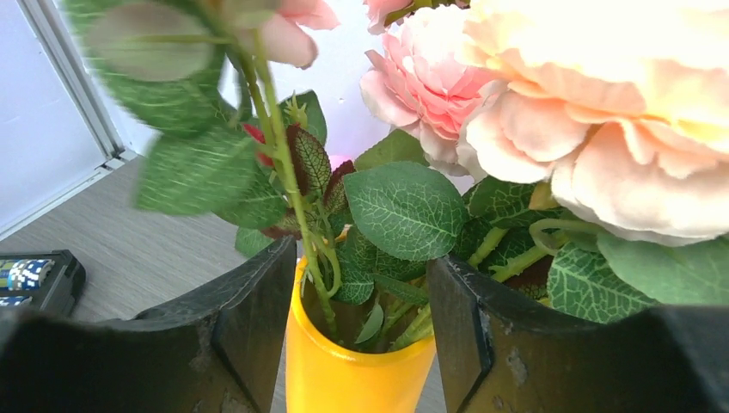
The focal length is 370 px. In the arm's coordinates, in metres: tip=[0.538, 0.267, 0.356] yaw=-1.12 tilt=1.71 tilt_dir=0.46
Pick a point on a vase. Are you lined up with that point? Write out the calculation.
Vase: at (342, 380)
Where the gripper would land if lowered straight down: (359, 249)
Error right in the image ≈ -0.003 m
Error up in the image ≈ -0.018 m
Image right, in the arm's axes = (cos(yaw), sin(yaw)) = (cos(-1.12), sin(-1.12)) = (0.436, -0.900)
Image up, in the arm's axes = (-sin(yaw), cos(yaw)) = (0.900, 0.436)
Move = error right · image right + error up · image up = -0.003 · (0.436, -0.900) + (-0.018) · (0.900, 0.436) = (-0.018, -0.005) m
Goal = tip + move = (0.538, 0.267) + (-0.018, -0.005) = (0.520, 0.262) m
Distance to move = √((-0.018)² + (-0.005)²) = 0.019 m
Lined up (within 0.02 m)? 0.019 < 0.02, so yes
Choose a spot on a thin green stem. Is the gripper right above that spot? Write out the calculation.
Thin green stem: at (492, 238)
Where the gripper would land if lowered straight down: (359, 249)
Error right in the image ≈ 0.041 m
Error up in the image ≈ -0.018 m, after correcting for the viewing angle (in raw pixels, the point is above the landing spot)
Image right, in the arm's axes = (cos(yaw), sin(yaw)) = (cos(-1.12), sin(-1.12)) = (0.436, -0.900)
Image up, in the arm's axes = (-sin(yaw), cos(yaw)) = (0.900, 0.436)
Move = error right · image right + error up · image up = 0.041 · (0.436, -0.900) + (-0.018) · (0.900, 0.436) = (0.002, -0.045) m
Goal = tip + move = (0.538, 0.267) + (0.002, -0.045) = (0.540, 0.222) m
Distance to move = √(0.002² + (-0.045)²) = 0.045 m
Lined up (within 0.02 m)? 0.045 ≥ 0.02, so no
